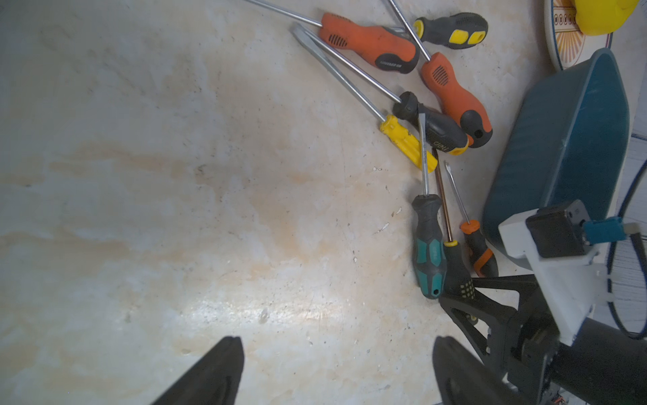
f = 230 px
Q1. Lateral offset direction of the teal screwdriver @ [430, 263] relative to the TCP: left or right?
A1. Right, no doubt.

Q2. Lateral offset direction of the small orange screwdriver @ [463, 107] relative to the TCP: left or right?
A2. Right, no doubt.

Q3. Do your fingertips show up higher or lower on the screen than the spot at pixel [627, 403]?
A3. In the photo, the fingertips appear higher than the spot at pixel [627, 403].

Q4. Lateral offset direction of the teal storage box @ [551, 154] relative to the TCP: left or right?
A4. Right, no doubt.

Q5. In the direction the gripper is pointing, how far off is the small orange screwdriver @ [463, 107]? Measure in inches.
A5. The small orange screwdriver @ [463, 107] is 6.8 inches ahead.

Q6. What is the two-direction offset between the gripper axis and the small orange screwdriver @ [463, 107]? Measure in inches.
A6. To center the small orange screwdriver @ [463, 107] on the tool axis, the gripper moves 5.0 inches right and 2.9 inches up.

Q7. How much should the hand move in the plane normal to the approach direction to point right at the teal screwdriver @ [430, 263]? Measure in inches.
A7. To center the teal screwdriver @ [430, 263] on the tool axis, the gripper moves 3.7 inches right and 1.9 inches down.

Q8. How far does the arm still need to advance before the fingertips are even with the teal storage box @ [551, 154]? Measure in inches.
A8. I'd say 6.8 inches.

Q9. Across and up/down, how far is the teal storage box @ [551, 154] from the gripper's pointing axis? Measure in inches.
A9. To center the teal storage box @ [551, 154] on the tool axis, the gripper moves 9.0 inches right and 1.3 inches up.

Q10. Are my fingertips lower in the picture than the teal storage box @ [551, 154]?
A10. Yes.

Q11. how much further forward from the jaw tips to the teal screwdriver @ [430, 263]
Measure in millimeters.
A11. Around 108 millimeters to go.

